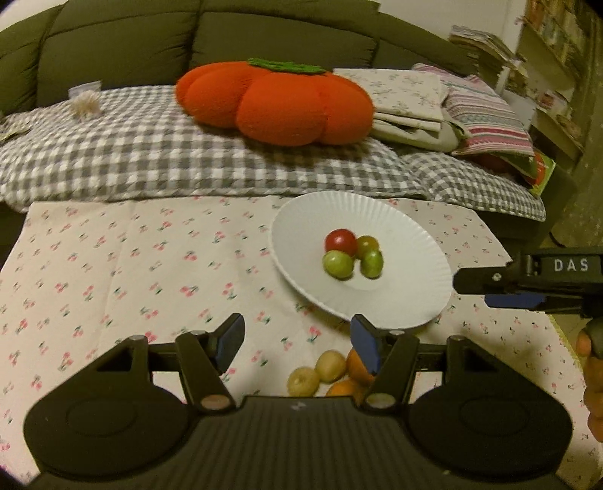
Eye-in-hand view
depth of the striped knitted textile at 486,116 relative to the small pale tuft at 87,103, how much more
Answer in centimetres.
18.2
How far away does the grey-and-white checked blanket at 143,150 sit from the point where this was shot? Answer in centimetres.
34.0
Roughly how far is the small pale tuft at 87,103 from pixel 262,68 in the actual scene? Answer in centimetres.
36.1
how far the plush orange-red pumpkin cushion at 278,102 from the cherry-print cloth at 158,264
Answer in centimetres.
26.1
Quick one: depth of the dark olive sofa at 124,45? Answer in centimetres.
54.5
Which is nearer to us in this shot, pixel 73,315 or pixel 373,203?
pixel 73,315
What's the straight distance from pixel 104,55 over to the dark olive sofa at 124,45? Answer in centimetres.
7.0
